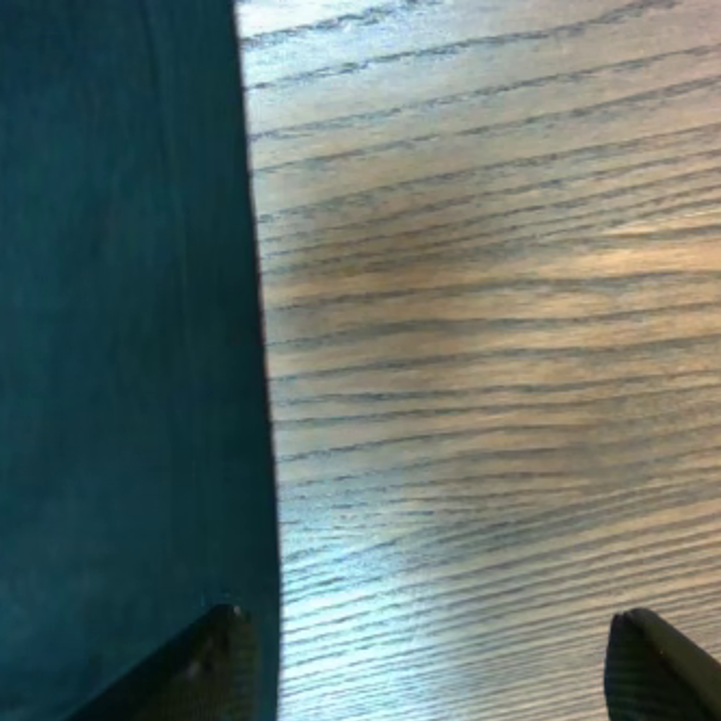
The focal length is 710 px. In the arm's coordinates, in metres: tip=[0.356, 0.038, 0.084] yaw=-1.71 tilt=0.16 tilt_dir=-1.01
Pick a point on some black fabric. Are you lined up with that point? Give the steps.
Black fabric: at (9, 494)
Spot straight below the gripper: (386, 411)
Error right in the picture ≈ -0.096 m
Error up in the picture ≈ -0.020 m
Picture right, in the arm's axes = (cos(yaw), sin(yaw)) = (cos(-1.71), sin(-1.71)) = (-0.139, -0.990)
Picture up, in the arm's axes = (-sin(yaw), cos(yaw)) = (0.990, -0.139)
Move = error right × picture right + error up × picture up = -0.096 × (-0.139, -0.990) + (-0.020) × (0.990, -0.139) = (-0.006, 0.098) m
New position = tip + move = (0.356, 0.038) + (-0.006, 0.098) = (0.350, 0.136) m
Length of the move = √((-0.006)² + 0.098²) = 0.098 m
Lined up (within 0.02 m)? 0.098 ≥ 0.02, so no
